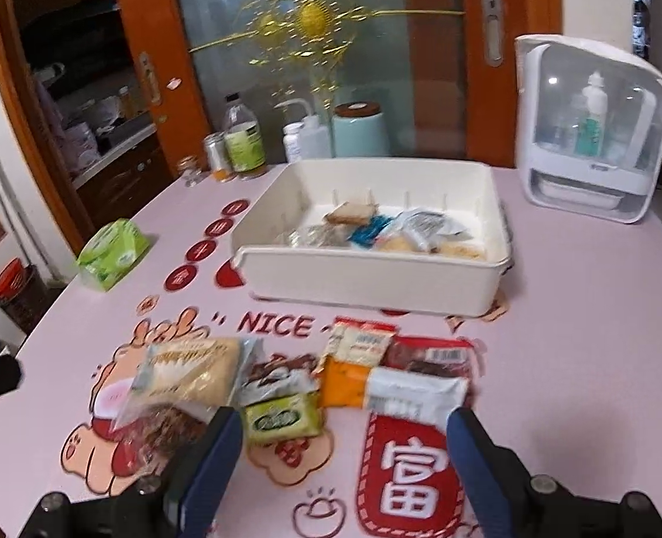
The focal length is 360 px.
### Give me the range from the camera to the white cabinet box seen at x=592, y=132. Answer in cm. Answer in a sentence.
The distance between the lens and the white cabinet box seen at x=592, y=132 is 43.6 cm.

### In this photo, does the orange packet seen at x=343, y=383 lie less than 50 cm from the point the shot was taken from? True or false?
True

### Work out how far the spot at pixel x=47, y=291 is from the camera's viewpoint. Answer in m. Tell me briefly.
The depth of the spot at pixel x=47, y=291 is 1.268 m.

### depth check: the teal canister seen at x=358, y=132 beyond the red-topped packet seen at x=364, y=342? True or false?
True

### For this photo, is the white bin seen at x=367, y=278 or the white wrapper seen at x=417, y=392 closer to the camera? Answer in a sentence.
Of the two, the white bin seen at x=367, y=278 and the white wrapper seen at x=417, y=392, the one nearest the camera is the white wrapper.

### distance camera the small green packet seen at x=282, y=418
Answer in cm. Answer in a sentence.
In camera coordinates, the small green packet seen at x=282, y=418 has a depth of 29.8 cm.

